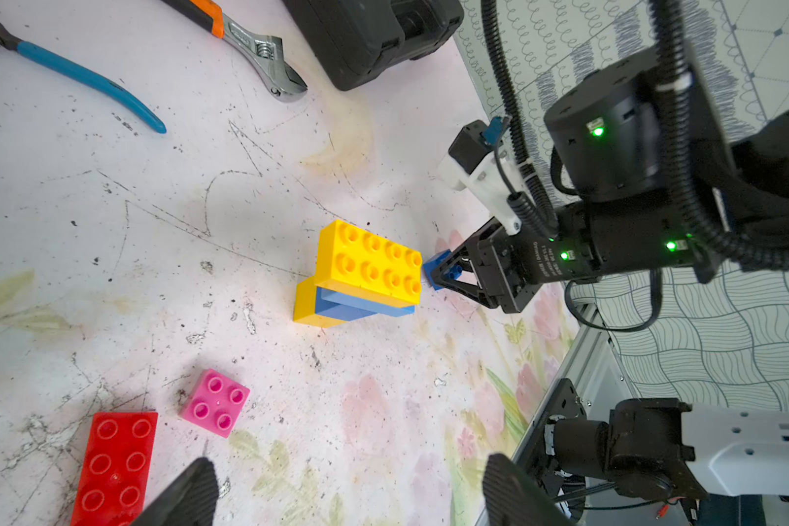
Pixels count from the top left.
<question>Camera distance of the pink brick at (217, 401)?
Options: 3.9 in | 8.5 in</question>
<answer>8.5 in</answer>
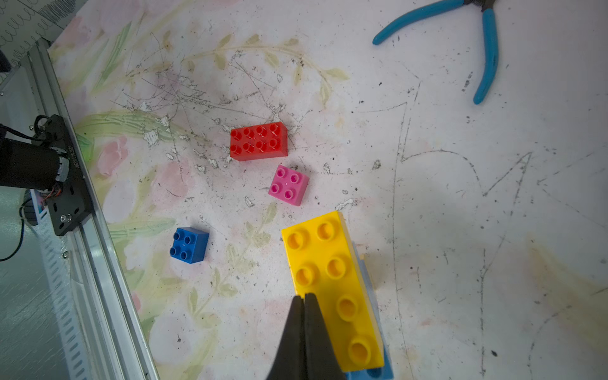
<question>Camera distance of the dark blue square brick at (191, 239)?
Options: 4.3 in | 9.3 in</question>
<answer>9.3 in</answer>
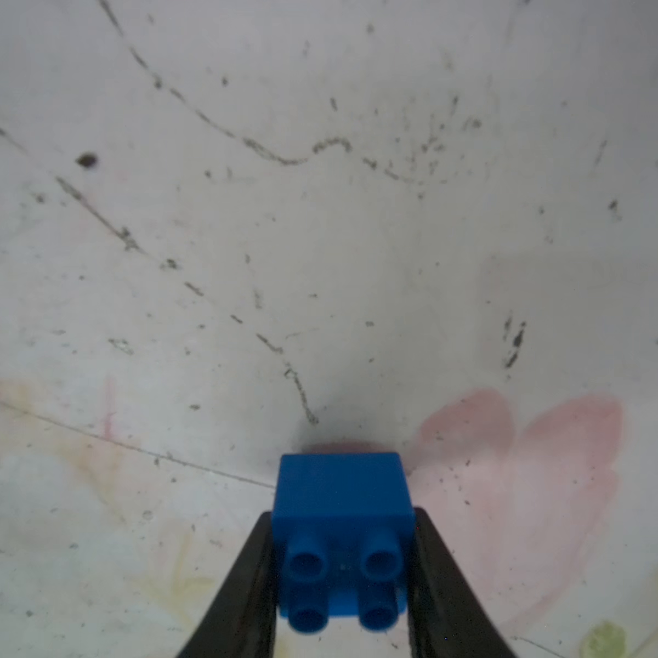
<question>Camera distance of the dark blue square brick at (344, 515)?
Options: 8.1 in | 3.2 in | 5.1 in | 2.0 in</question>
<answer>3.2 in</answer>
